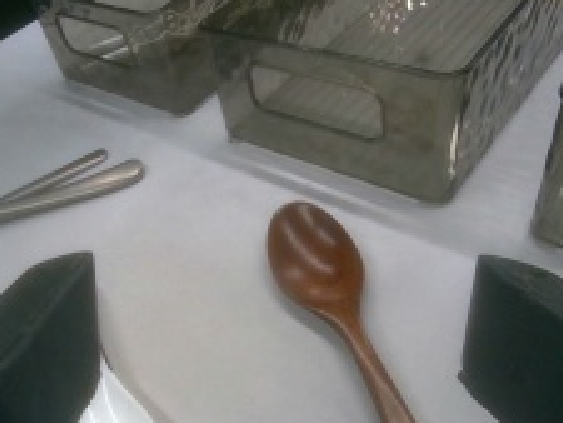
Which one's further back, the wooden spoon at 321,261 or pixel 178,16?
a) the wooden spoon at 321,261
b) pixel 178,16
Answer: b)
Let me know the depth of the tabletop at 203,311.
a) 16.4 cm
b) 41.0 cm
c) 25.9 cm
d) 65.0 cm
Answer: c)
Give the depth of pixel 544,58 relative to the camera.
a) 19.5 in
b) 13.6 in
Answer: b)
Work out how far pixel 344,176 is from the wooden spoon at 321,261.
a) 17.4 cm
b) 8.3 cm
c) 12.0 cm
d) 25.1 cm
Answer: b)
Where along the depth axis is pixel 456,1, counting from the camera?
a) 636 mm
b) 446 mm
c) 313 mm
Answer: b)
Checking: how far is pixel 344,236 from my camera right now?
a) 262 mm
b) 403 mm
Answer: a)
